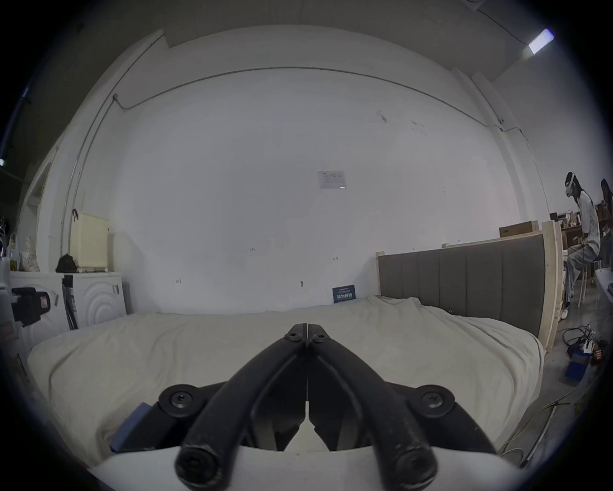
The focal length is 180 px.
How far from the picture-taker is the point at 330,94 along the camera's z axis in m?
1.544

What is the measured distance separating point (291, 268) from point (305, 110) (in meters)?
1.515

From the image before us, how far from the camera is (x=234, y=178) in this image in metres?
1.322

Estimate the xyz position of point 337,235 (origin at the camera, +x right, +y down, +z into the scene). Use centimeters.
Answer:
(24.2, -8.2, 137.8)

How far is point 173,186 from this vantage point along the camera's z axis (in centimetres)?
124.2

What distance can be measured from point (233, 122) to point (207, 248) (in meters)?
1.181

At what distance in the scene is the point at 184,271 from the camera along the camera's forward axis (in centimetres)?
120.1

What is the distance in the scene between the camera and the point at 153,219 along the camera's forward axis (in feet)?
3.922

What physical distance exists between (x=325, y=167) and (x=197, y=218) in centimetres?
112.3

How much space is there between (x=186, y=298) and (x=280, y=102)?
1.989m

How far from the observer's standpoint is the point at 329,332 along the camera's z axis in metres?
0.720

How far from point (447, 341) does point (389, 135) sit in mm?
1917

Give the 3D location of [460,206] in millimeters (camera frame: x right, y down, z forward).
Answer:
(1818, -468, 1596)

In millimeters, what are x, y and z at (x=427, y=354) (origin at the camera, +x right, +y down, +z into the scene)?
(356, 322, 395)

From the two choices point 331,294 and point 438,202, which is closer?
point 331,294

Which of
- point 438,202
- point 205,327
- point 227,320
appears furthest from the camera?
point 438,202

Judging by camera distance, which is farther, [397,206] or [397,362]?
[397,206]

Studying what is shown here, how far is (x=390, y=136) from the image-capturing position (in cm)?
156.7

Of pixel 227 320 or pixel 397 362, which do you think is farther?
pixel 227 320

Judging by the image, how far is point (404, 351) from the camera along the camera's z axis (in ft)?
1.488

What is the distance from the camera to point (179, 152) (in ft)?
4.166

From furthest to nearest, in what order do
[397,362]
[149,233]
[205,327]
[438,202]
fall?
[438,202] → [149,233] → [205,327] → [397,362]

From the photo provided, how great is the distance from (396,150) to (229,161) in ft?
5.274
